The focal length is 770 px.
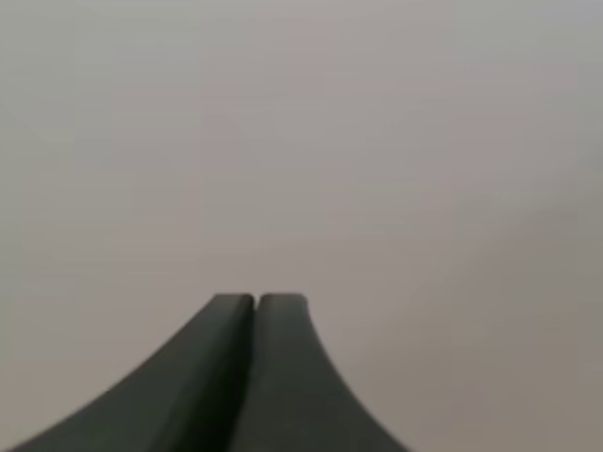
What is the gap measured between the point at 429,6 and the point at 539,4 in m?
0.07

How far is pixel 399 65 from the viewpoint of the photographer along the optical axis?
47.6 cm

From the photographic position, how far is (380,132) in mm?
489

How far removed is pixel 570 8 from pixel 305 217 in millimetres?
217

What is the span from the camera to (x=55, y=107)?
0.48m

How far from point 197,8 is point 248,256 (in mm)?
163

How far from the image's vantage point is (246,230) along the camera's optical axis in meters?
0.51

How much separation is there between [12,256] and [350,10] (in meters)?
0.27

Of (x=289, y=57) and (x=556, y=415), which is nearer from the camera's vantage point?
(x=289, y=57)

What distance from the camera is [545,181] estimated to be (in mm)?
502

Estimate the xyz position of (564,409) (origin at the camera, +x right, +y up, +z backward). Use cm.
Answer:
(18.7, -12.9, -54.9)

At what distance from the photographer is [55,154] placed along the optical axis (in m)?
0.48

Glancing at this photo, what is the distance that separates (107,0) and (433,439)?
0.37 metres

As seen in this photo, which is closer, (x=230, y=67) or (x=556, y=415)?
(x=230, y=67)

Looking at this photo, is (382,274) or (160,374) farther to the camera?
(382,274)

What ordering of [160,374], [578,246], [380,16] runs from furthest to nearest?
[578,246], [380,16], [160,374]

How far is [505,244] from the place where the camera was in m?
0.51

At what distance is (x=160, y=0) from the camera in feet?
1.50

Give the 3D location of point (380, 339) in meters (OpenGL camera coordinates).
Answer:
(0.054, -0.076, -0.530)

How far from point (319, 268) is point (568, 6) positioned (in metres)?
0.23

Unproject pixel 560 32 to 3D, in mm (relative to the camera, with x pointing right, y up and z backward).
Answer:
(166, 124, -472)

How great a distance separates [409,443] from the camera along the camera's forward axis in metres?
0.55

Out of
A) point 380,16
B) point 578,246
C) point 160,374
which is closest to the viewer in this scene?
point 160,374
